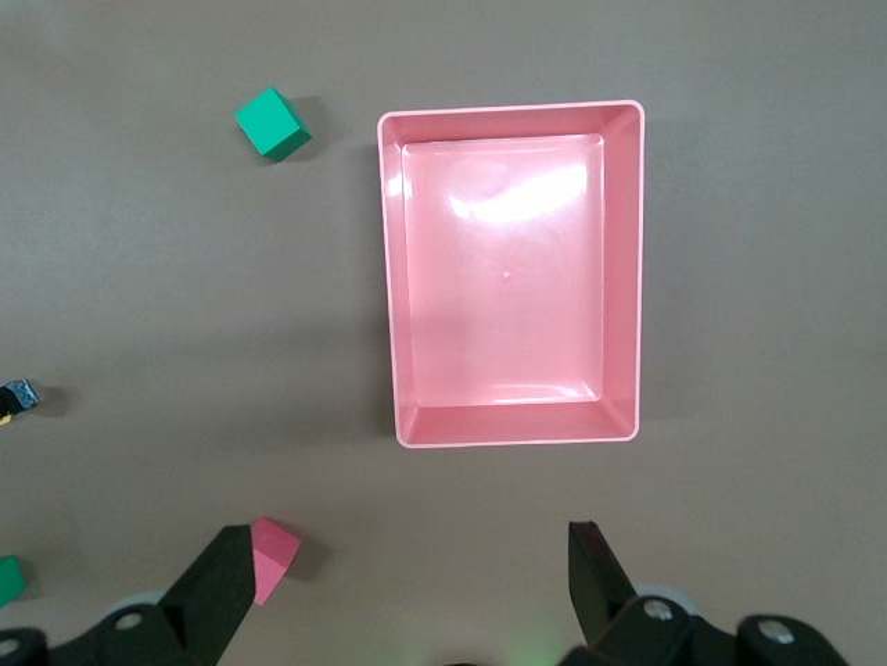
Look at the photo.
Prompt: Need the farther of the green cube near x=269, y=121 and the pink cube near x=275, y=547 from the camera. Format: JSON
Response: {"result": "pink cube"}

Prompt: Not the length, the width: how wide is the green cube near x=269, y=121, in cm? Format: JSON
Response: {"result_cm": 5.3}

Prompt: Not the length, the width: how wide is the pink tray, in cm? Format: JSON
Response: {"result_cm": 24.4}

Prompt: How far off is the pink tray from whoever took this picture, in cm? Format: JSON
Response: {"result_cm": 58.5}

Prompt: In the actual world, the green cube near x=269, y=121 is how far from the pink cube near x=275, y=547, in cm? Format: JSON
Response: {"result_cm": 47.6}

